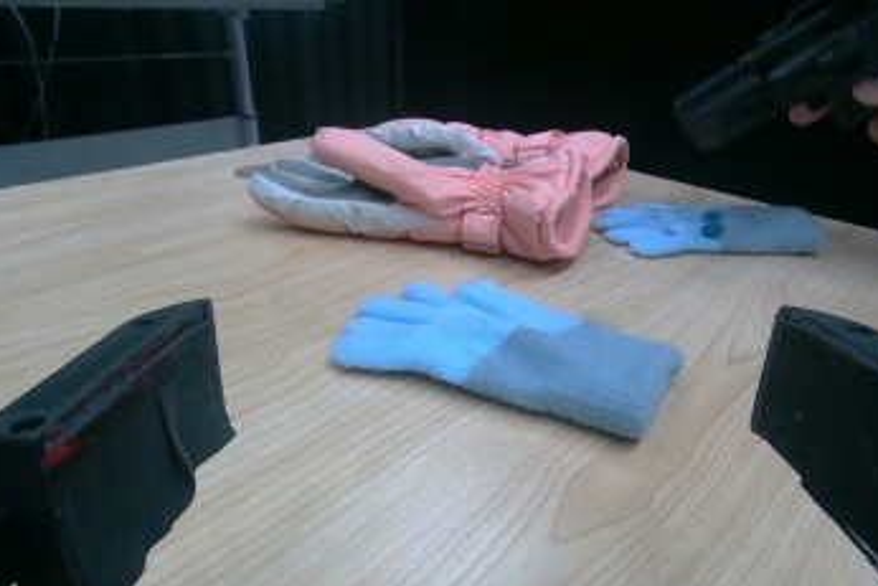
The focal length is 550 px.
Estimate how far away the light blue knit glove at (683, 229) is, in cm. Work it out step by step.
Physical size ~ 13.7 cm
Edges: (597, 229), (820, 229)
Size in pixels = 820 - 597 = 223 px
Distance from the camera = focal length * physical size / size in pixels = 550 * 13.7 / 223 = 33.8 cm
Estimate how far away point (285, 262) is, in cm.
31.3
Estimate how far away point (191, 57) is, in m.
1.904
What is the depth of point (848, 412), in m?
0.075
